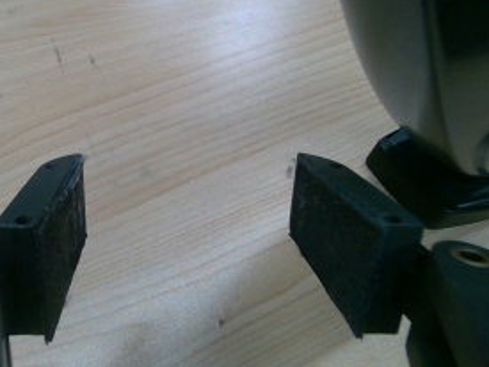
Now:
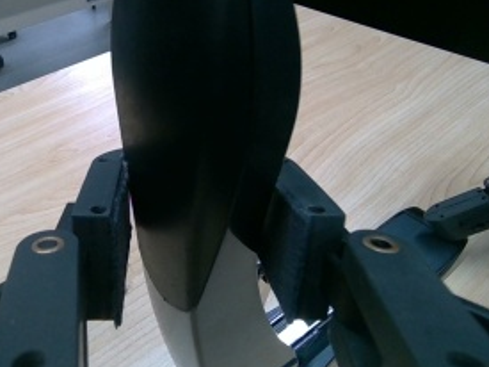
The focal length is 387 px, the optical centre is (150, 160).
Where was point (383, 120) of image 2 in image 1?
out of view
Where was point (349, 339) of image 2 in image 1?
on the gripper
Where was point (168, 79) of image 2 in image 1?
moved
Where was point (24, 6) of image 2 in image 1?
out of view
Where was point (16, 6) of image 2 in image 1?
out of view
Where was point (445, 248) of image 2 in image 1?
out of view
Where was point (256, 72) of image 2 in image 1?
moved
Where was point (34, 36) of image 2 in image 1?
out of view
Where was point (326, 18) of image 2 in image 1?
out of view
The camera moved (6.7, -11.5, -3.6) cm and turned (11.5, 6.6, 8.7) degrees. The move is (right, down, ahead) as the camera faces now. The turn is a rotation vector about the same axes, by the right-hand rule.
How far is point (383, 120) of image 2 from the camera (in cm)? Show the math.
In image 1: out of view, so can't triangulate
Estimated depth ≈ 41.6 cm
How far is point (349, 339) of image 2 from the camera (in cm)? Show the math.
In image 1: it moves with the camera, so can't triangulate
Estimated depth ≈ 6.6 cm
